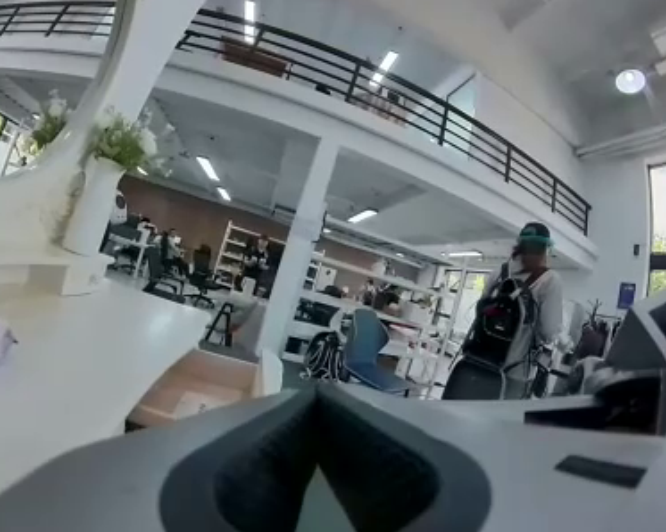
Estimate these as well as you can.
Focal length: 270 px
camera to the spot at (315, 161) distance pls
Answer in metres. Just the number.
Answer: 2.6
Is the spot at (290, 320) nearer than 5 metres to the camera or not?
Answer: Yes.
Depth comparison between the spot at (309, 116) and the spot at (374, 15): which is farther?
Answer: spot at (374, 15)
